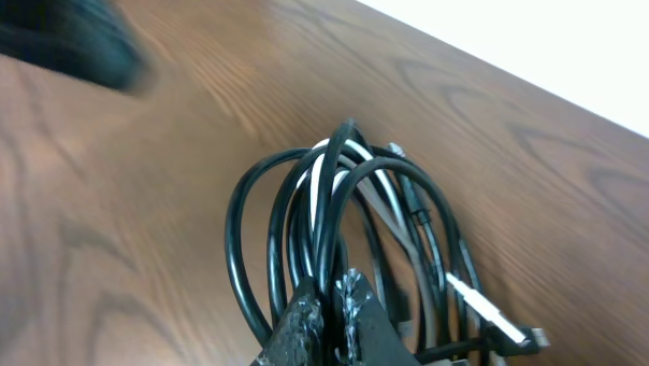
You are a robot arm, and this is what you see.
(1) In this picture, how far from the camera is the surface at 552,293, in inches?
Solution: 11.8
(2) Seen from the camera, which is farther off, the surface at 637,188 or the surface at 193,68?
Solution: surface at 193,68
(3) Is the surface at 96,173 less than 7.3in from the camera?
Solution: No
